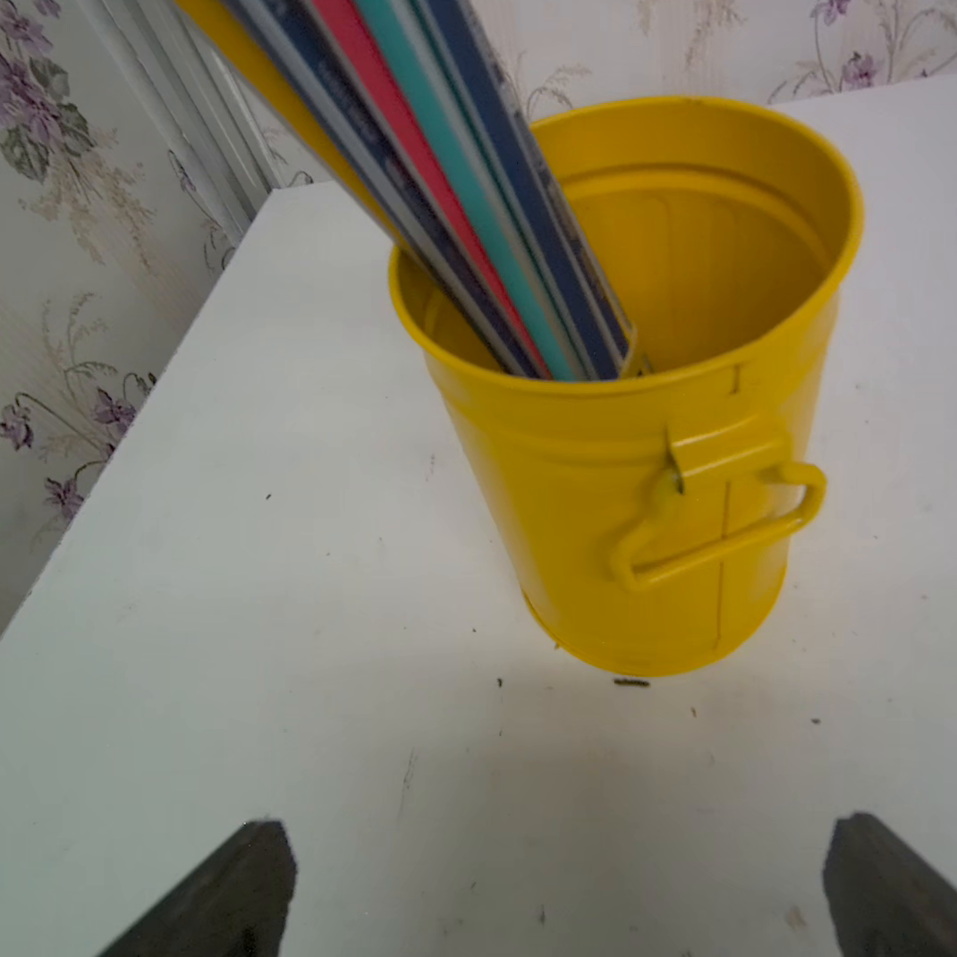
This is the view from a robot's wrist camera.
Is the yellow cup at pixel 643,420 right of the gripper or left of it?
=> Right.
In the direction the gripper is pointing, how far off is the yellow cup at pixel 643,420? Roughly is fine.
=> 33 mm.
